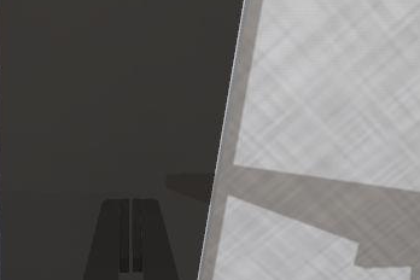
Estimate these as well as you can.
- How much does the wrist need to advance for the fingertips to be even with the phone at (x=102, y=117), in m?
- 0.020 m from the fingertips.
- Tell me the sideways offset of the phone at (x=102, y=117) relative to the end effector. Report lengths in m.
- Estimate: 0.008 m to the left.
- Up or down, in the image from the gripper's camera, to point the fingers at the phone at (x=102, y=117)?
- Up, as the camera sees it.
